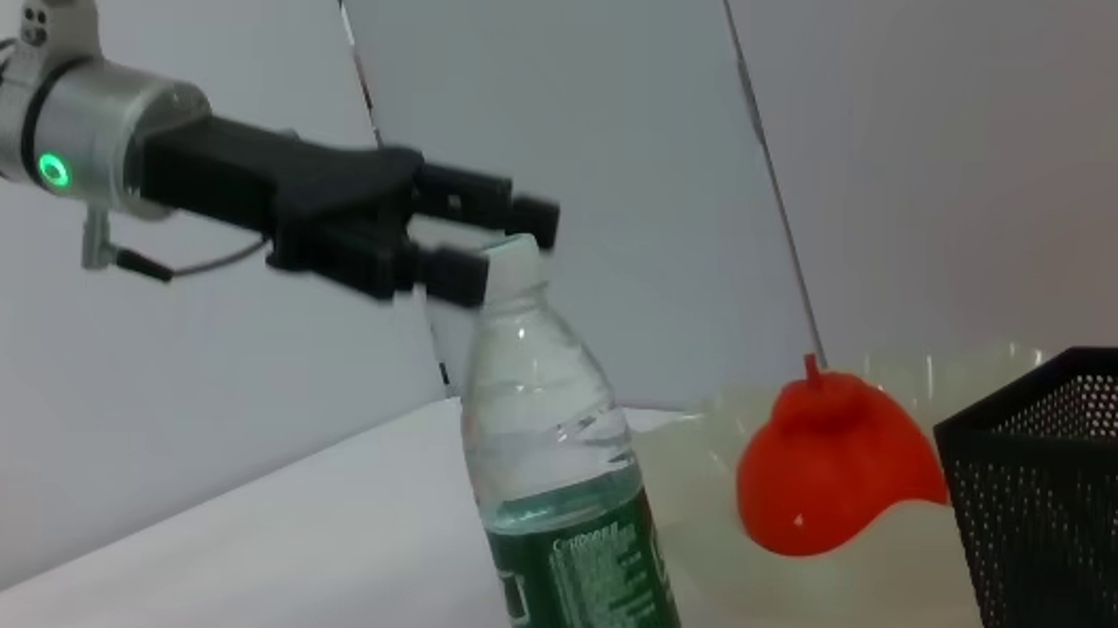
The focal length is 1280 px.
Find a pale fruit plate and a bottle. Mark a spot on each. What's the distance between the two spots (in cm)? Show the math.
Pale fruit plate: pixel (896, 582), depth ≈ 46.0 cm
Bottle: pixel (556, 478), depth ≈ 44.6 cm
Offset across the image ≈ 12.8 cm
Depth offset = 46.0 - 44.6 = 1.4 cm
Total distance = sqrt(offset across the image^2 + depth offset^2) = sqrt(12.8^2 + 1.4^2) = 12.9 cm
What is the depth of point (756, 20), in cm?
70.4
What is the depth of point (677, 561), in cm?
51.8
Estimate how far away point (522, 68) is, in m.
0.880
